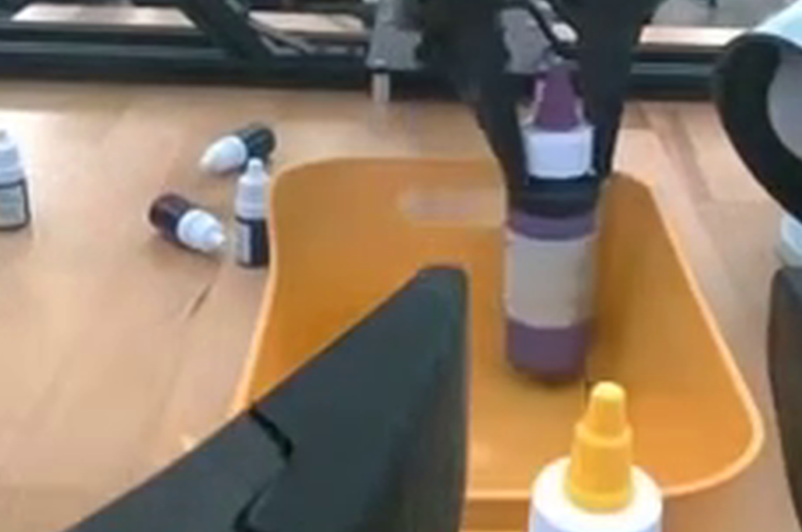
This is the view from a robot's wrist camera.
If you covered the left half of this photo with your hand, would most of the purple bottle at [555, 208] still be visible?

yes

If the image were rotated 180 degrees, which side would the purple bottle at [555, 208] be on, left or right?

left

